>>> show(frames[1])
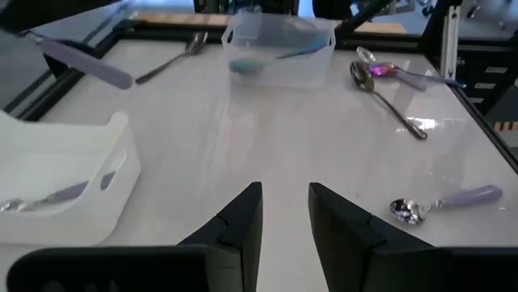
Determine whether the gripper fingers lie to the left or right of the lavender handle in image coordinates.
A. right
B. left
B.
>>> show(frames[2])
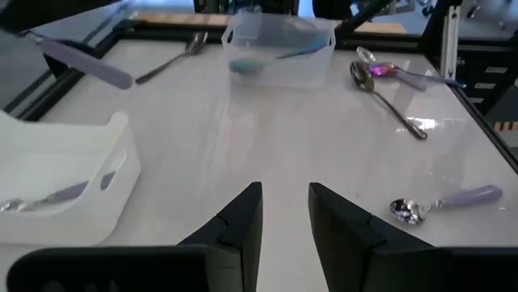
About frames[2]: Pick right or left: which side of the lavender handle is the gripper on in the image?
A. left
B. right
A.
